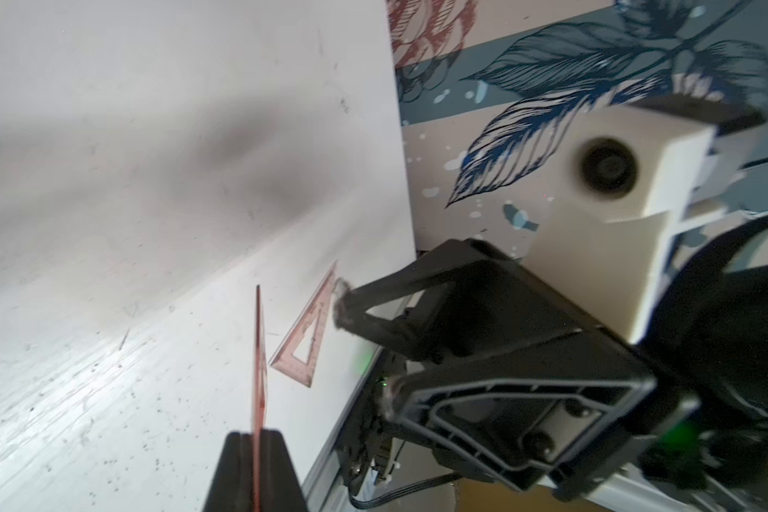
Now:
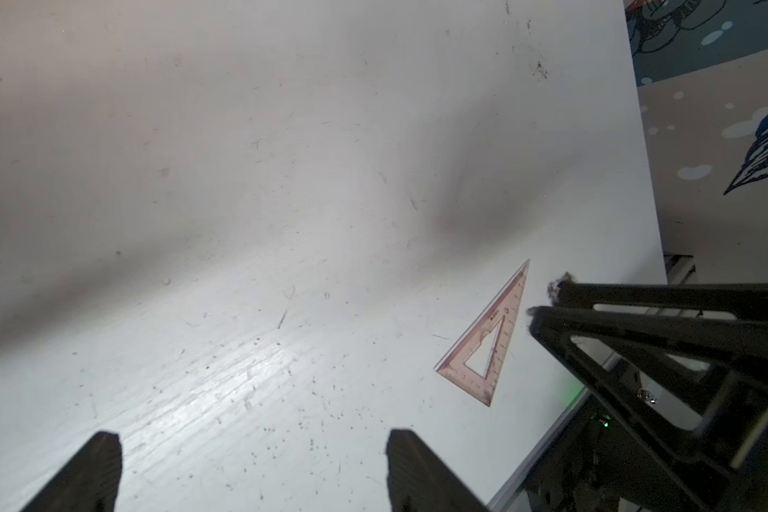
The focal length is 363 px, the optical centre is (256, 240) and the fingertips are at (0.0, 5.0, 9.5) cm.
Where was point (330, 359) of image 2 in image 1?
[175, 372]
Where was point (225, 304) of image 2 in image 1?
[54, 332]
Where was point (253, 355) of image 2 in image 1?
[90, 384]
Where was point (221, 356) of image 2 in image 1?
[50, 392]
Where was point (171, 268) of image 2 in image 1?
out of view
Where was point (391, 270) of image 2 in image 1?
[231, 277]
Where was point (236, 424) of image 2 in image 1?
[70, 466]
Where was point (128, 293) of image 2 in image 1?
out of view
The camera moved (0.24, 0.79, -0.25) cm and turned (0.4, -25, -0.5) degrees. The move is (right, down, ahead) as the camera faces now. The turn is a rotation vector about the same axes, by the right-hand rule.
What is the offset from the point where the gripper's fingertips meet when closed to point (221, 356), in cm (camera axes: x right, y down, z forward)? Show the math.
Same point in image 1: (50, 392)
Lens distortion: small
Without the rotation = (50, 392) rotated by (-0.4, 25, 0.5) degrees = (226, 374)
Shift in y = 374 − 356 = 18 px
Pixels from centre = 374 − 240 = 134 px
Depth = (focal length × move down − pixels from centre × move ahead) ÷ shift = (363 × 0.79 − 134 × (-0.25)) ÷ 18 = (286.77 − (-33.5)) ÷ 18 = 320.27 ÷ 18 = 17.8 cm
Right of the camera ≈ -1.7 cm
Down from the camera ≈ 5.4 cm
From the fingertips = (right, down, depth) − fingertips = (-1.7, 5.4, 17.8) − (0.0, 5.0, 9.5) = (-1.7, 0.4, 8.3) cm
Would the fingertips close on that exact spot? no
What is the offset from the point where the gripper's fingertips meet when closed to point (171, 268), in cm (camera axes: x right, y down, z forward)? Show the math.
Same point in image 1: out of view, so can't triangulate
Estimated depth ≈ 17.2 cm
Right of the camera = (x − centre x) × depth ÷ focal length = (171 − 256) × 17.2 ÷ 363 = -4.0 cm
Down from the camera = (y − centre y) × depth ÷ focal length = (268 − 240) × 17.2 ÷ 363 = 1.3 cm
From the fingertips = (right, down, depth) − fingertips = (-4.0, 1.3, 17.2) − (0.0, 5.0, 9.5) = (-4.0, -3.7, 7.7) cm
Would the fingertips close on that exact spot? no
